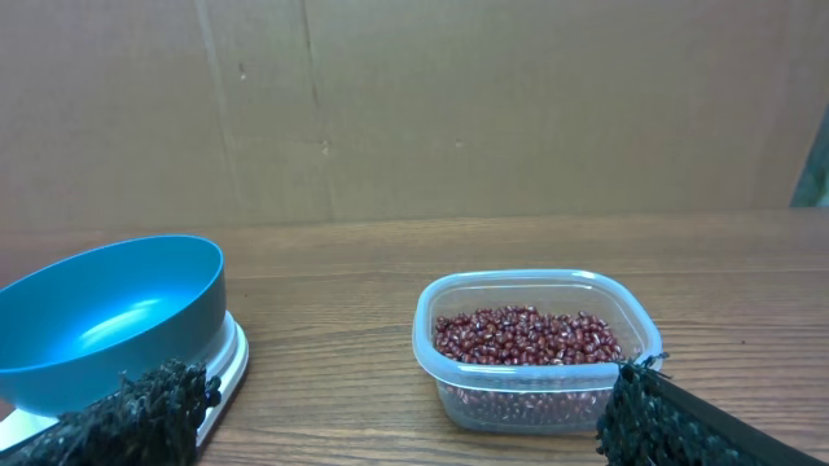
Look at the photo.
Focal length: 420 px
What planar nudge makes the fingers point straight at the bowl located at <501, 399> in metres? No need to be exact. Digits only. Positive means right and up. 0.06, -0.13
Up-down offset from the TCP line to the scale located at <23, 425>, per the wrist camera in metres? No need to be exact. Digits only. Positive means up. -0.18
I'd like the distance from the camera to the bowl located at <501, 399>. In metres, please. No need to be exact. Digits only. 0.26
